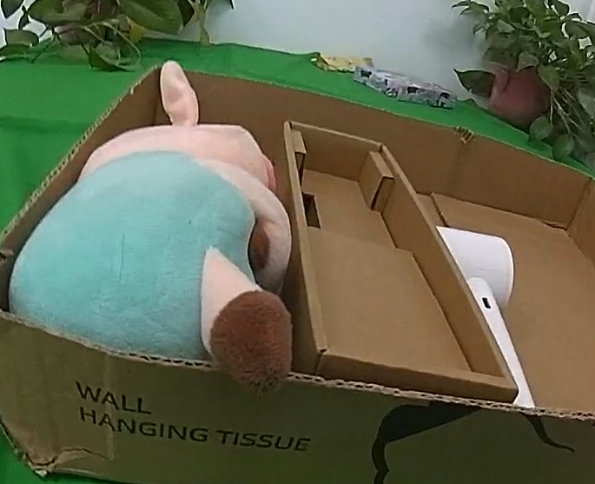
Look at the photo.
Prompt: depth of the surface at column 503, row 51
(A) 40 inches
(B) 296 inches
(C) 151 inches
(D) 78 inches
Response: A

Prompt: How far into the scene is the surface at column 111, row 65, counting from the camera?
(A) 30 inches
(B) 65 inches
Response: A

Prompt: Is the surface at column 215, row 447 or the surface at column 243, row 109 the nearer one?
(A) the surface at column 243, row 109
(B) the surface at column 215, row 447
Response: B

